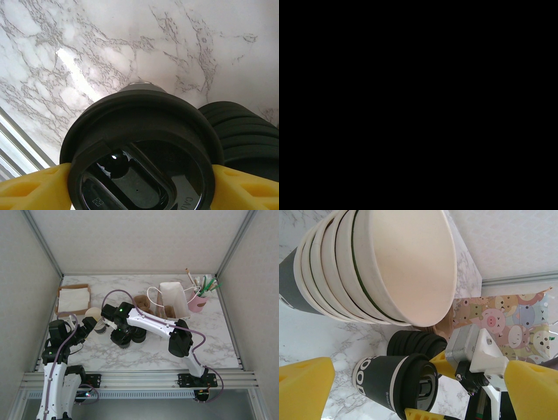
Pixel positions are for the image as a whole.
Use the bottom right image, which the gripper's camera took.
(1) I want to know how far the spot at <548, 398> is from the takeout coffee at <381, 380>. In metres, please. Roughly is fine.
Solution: The distance is about 0.20 metres.
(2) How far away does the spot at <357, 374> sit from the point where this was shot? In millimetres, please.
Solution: Estimated at 266 millimetres.
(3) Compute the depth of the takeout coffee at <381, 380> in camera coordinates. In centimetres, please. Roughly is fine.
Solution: Close to 23 centimetres.
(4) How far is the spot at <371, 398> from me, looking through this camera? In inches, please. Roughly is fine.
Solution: It's roughly 10 inches from the lens.
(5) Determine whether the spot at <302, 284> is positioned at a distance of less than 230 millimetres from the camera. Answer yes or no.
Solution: yes
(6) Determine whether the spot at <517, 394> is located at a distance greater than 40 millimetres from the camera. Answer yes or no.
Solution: yes
